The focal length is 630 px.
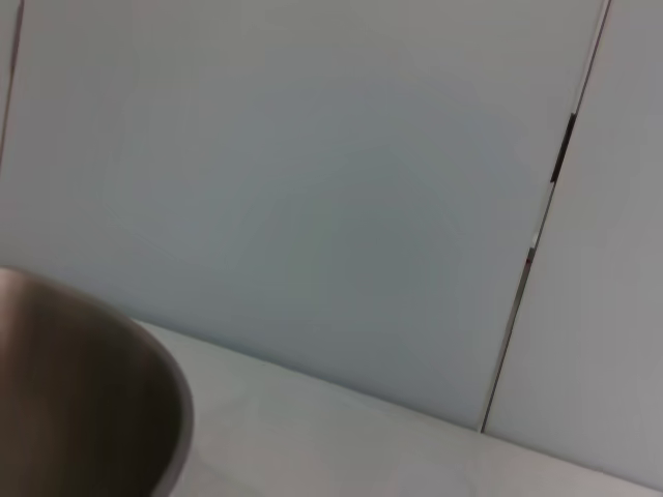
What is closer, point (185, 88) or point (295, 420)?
point (295, 420)

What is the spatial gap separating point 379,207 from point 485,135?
0.265ft

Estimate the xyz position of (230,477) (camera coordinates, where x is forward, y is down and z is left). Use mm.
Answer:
(296, 107, 51)

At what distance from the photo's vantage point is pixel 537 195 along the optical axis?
1.273 ft

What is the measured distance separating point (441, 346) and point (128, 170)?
0.835ft

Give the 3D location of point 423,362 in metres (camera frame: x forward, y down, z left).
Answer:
(0.424, 0.076, -0.057)

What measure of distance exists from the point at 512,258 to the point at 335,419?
15.0cm

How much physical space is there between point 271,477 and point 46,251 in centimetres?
28.5

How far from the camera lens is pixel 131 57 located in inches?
17.35

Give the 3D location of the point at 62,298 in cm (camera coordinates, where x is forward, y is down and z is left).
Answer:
(21.3, 1.6, 9.3)

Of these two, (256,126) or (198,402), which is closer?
(198,402)

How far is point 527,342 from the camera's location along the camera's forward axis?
40.4 cm

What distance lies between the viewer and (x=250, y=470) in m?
0.306

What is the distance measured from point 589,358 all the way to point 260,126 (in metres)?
0.261

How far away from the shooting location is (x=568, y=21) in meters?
0.367

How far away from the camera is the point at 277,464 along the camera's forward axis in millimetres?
318

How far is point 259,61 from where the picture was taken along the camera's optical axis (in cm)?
41.9

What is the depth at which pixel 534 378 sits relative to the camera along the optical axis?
407 millimetres

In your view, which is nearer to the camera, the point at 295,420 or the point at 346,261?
the point at 295,420

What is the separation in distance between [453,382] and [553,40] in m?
0.223

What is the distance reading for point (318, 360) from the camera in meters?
0.444
